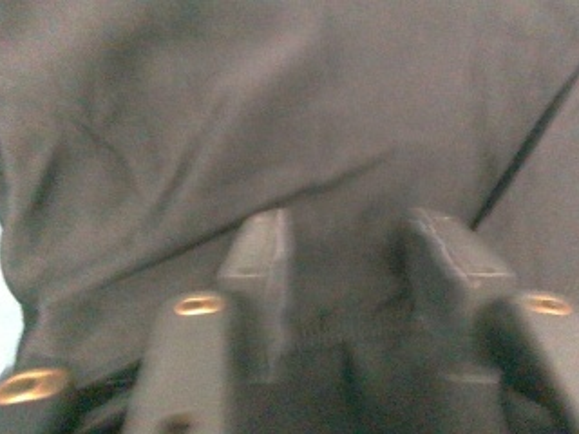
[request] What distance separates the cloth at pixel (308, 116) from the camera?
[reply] approximately 12.3 cm
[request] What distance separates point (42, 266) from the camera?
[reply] approximately 11.3 cm
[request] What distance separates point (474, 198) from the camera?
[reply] approximately 13.3 cm
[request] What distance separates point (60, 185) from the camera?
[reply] approximately 11.8 cm
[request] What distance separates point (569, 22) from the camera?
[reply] approximately 12.5 cm
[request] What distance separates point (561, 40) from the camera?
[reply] approximately 12.6 cm
